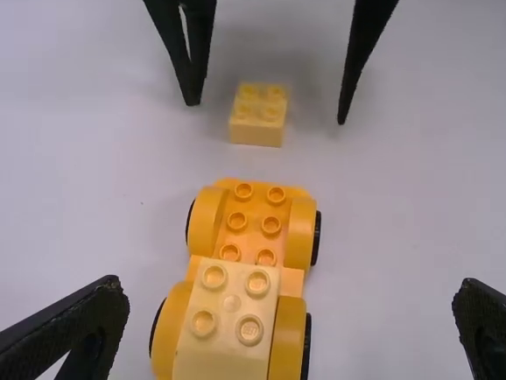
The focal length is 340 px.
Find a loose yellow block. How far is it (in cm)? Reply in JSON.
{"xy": [258, 115], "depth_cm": 20.1}
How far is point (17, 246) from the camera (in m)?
0.172
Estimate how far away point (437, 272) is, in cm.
17.2
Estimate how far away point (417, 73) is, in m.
0.255
